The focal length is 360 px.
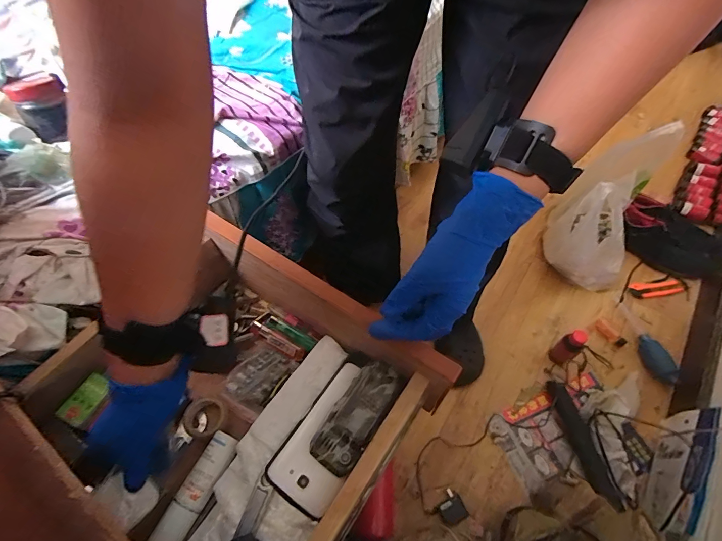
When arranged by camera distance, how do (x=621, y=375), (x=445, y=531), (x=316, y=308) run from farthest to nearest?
(x=621, y=375), (x=445, y=531), (x=316, y=308)

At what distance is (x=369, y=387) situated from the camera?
40.1 cm

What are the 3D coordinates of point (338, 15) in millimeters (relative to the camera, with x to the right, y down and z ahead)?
(-25, -282, 400)

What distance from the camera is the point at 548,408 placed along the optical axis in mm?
779

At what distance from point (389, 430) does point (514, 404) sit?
56.9 centimetres

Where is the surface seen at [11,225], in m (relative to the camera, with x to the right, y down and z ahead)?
(-0.446, -0.057, 0.462)

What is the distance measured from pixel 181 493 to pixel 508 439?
2.095ft

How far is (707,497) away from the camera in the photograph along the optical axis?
0.565 m

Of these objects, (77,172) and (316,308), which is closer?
(77,172)

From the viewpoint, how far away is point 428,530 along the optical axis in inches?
26.57

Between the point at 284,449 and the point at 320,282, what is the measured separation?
0.607ft

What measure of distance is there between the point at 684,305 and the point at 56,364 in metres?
1.255

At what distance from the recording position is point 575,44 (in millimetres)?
248

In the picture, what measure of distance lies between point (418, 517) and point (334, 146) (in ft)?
2.247

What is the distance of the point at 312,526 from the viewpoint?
0.367 m

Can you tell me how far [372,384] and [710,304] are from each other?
90.8cm

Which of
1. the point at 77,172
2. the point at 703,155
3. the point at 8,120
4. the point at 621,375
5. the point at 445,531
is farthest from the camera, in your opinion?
the point at 703,155

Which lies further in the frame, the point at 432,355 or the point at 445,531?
the point at 445,531

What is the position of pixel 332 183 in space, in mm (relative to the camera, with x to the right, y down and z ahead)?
(-43, -130, 542)

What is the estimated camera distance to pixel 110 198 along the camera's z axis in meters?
0.230

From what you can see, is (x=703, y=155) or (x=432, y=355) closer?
(x=432, y=355)

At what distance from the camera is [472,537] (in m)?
0.676

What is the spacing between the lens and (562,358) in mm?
837
